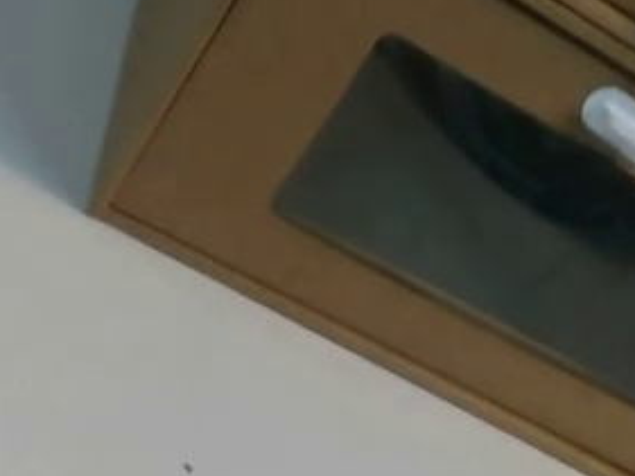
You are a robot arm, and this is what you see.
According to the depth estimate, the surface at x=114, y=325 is 15 inches from the camera.
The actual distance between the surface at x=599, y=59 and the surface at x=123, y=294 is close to 6 inches.
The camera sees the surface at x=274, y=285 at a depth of 17 inches.
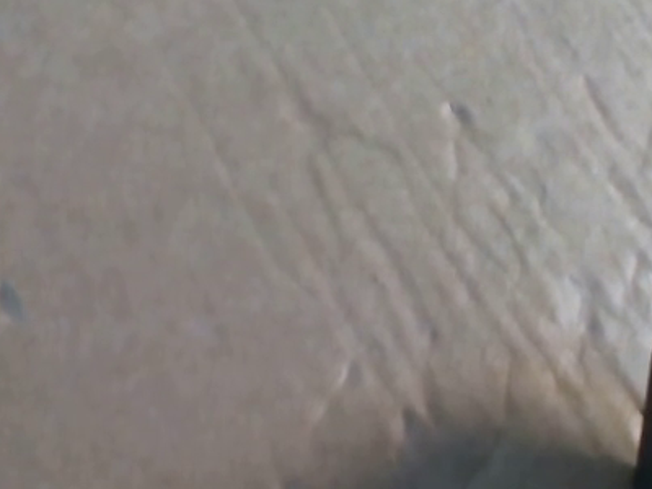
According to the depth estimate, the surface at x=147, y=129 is 4 inches from the camera.
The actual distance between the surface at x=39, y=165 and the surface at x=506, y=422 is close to 2 inches.
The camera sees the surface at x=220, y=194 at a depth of 4 inches.
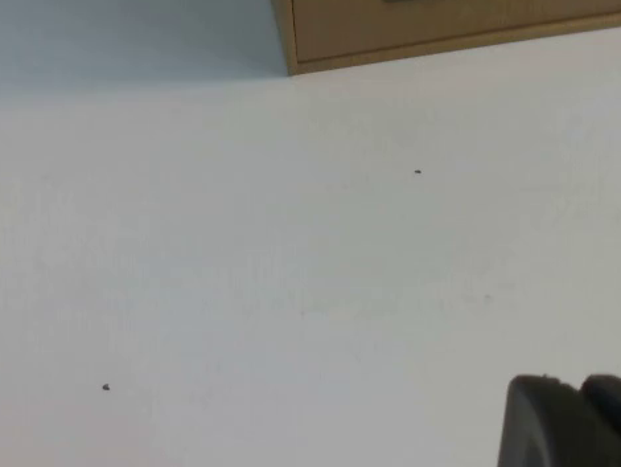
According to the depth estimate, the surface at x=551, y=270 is 11 inches from the camera.
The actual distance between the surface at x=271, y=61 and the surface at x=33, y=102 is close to 4 inches.
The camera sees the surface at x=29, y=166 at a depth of 14 inches.
